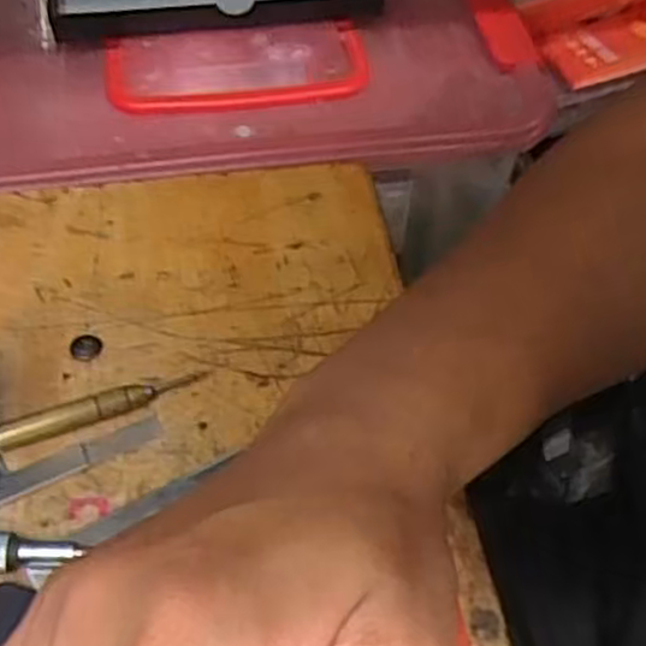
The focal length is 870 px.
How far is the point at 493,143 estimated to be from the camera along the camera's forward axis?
0.42m

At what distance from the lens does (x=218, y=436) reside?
285 millimetres

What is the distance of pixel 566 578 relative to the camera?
1.420 feet

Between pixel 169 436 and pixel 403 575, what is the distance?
0.12 meters

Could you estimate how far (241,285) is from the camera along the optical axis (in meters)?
0.32

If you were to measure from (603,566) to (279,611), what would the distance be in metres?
0.31

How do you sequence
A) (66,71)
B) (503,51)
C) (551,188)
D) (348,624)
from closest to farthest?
(348,624) < (551,188) < (66,71) < (503,51)

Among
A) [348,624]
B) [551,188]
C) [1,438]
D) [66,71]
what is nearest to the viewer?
[348,624]

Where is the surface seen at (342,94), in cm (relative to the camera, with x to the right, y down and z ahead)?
(1.0, -11.5, 43.7)

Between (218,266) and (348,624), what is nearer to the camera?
(348,624)

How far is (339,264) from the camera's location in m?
0.33

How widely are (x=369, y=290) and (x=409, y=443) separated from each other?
0.11 meters

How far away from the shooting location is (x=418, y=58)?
46.1cm

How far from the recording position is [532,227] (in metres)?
0.30

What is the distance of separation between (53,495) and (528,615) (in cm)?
25.4

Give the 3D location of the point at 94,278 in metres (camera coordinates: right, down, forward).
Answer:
(-0.085, -0.017, 0.323)

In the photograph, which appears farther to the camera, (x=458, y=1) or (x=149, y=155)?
(x=458, y=1)

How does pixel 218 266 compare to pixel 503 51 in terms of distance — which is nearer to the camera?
pixel 218 266

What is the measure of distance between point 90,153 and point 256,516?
0.26 meters

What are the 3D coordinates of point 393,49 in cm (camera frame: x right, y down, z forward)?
(3.8, -14.5, 46.1)

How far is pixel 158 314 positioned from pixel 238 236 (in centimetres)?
4.8

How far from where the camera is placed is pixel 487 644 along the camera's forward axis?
24.8 centimetres

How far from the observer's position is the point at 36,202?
0.34 m
